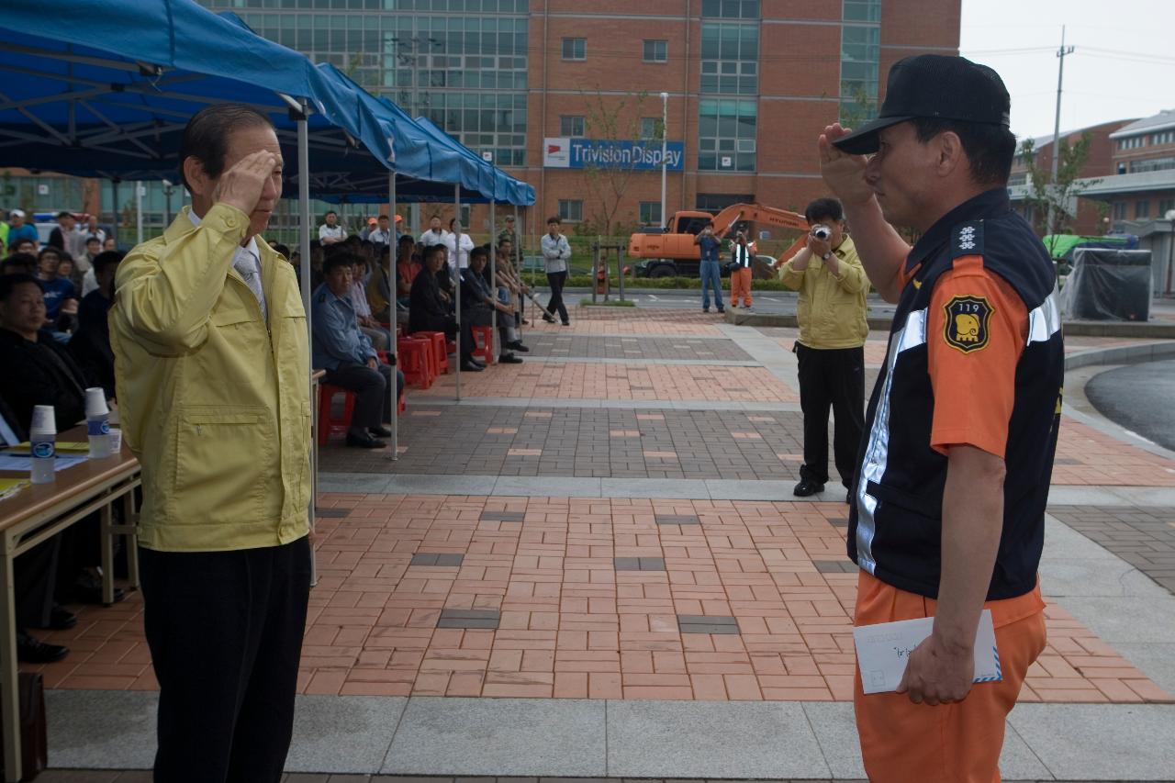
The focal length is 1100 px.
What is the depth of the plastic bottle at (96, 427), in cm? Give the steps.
Edges: (95, 387), (99, 457)
Real size ~ 28.7 cm
Apparent size = sqrt((99 - 95)**2 + (457 - 387)**2) = 70 px
Depth = focal length * real size / apparent size = 1100 * 28.7 / 70 = 451.0 cm
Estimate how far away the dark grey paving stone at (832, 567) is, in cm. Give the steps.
Edges: (814, 567), (855, 567)
Real size ~ 21.4 cm
Apparent size = 855 - 814 = 41 px
Depth = focal length * real size / apparent size = 1100 * 21.4 / 41 = 574.1 cm
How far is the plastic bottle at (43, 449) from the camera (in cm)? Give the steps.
Edges: (43, 405), (43, 484)
Real size ~ 28.3 cm
Apparent size = 484 - 405 = 79 px
Depth = focal length * real size / apparent size = 1100 * 28.3 / 79 = 394.1 cm
